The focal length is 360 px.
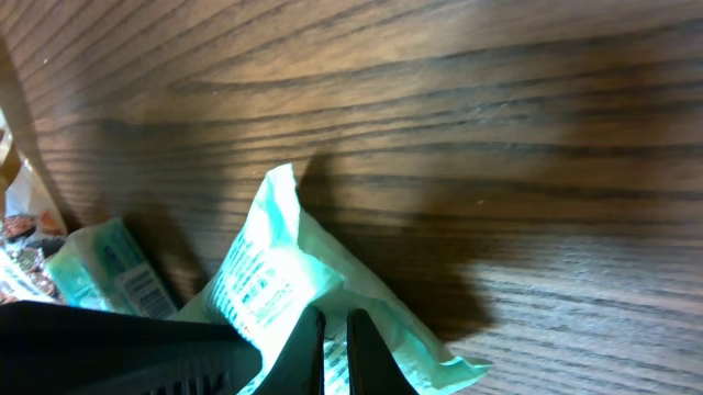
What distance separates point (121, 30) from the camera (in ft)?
0.447

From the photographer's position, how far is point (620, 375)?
9.1 centimetres

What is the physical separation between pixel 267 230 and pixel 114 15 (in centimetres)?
10.7

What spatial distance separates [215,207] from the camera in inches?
5.72

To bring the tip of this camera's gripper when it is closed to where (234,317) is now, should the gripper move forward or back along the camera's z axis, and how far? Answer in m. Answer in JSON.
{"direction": "forward", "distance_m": 0.035}

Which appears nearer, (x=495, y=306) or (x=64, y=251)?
(x=495, y=306)

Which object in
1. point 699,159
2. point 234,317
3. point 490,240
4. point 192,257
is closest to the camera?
point 699,159

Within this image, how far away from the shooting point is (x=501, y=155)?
8.7cm

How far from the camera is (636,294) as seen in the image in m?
0.083

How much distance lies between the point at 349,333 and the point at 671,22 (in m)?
0.088

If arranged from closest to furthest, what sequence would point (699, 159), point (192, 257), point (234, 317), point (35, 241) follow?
point (699, 159) → point (234, 317) → point (192, 257) → point (35, 241)

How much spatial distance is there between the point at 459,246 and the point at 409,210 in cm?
1.7

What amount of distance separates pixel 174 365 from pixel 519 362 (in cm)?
10.8

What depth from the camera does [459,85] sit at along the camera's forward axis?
0.282ft

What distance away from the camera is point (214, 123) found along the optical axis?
12.9cm

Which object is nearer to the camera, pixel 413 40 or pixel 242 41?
pixel 413 40

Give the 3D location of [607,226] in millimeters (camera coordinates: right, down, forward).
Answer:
(60, 7, 81)

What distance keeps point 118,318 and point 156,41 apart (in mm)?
99

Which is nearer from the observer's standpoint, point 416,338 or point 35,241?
point 416,338

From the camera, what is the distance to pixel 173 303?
18.1 cm

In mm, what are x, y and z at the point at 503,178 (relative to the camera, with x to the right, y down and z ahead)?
(39, -4, 89)

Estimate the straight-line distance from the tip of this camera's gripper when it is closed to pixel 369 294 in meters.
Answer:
0.010

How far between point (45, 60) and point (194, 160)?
4.01 inches

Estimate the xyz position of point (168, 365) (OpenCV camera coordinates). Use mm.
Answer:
(-58, 55, 114)

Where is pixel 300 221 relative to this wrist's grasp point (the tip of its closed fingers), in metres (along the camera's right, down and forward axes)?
(-0.014, -0.027, 0.011)

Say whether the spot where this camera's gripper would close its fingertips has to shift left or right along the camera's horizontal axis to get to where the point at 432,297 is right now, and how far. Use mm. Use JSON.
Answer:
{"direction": "right", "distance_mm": 26}

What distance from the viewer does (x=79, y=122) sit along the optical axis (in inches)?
6.80
